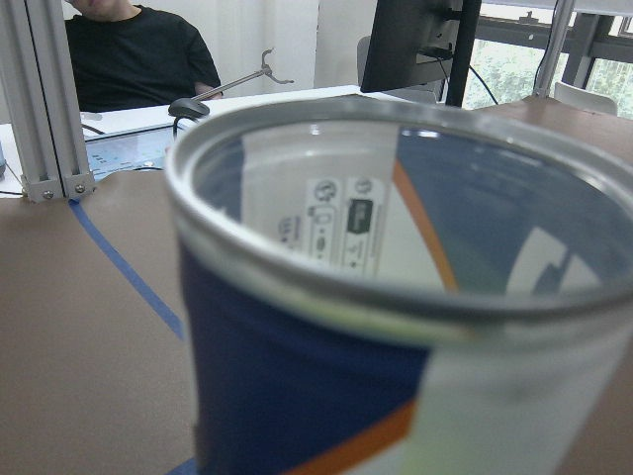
Q: how far away is pixel x=55, y=113 from the camera in this shot
Options: 47 cm | 28 cm
A: 47 cm
Q: Say how far pixel x=272, y=36 is from pixel x=197, y=208.
Options: 141 cm | 250 cm
A: 250 cm
Q: Find the depth of pixel x=27, y=228.
Options: 23 cm | 45 cm | 11 cm | 91 cm
A: 45 cm
Q: How far from the camera would you say pixel x=176, y=65 is?
Options: 255 cm | 139 cm
A: 139 cm
